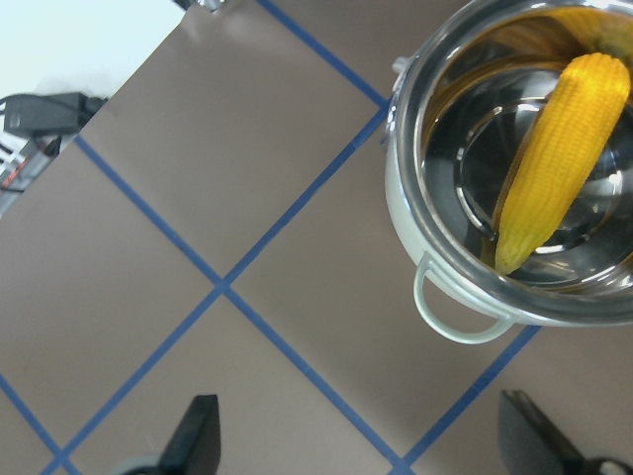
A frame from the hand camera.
the depth at the pot handle?
Options: 31.1 cm | 68.2 cm | 14.2 cm
31.1 cm
What side-to-side motion aligns the claw with the pot handle?
Options: right 9.6 cm | left 9.6 cm
right 9.6 cm
